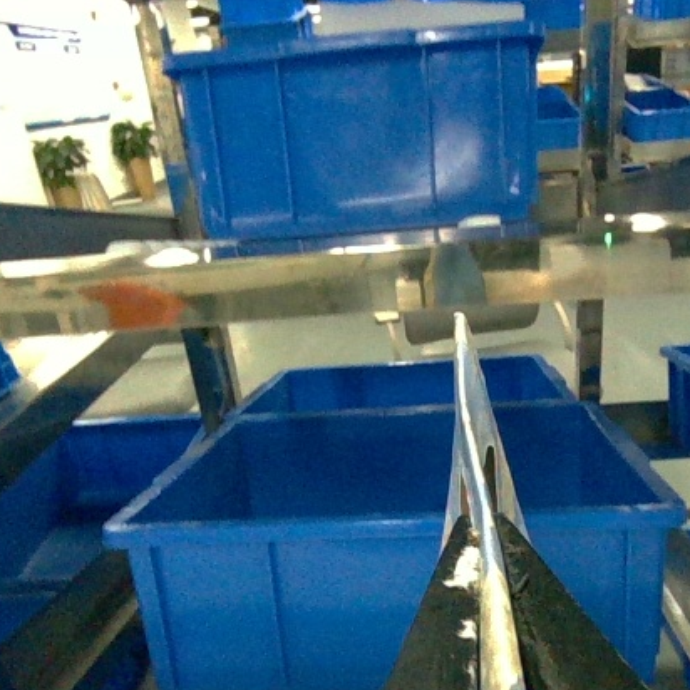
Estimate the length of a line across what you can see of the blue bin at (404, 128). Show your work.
Real span ≈ 32.2 cm
Edge pixels: (189, 147), (533, 118)
Span in the image = √((533 − 189)² + (147 − 118)²) = 345 px
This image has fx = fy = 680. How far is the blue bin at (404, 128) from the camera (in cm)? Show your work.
Depth = focal length × real span / span in the image = 680 × 32.2 / 345 = 63.5 cm
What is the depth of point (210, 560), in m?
0.55
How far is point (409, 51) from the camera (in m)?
0.60
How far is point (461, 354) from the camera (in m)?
0.14
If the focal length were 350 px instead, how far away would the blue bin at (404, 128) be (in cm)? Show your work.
Depth = focal length × real span / span in the image = 350 × 32.2 / 345 = 32.7 cm
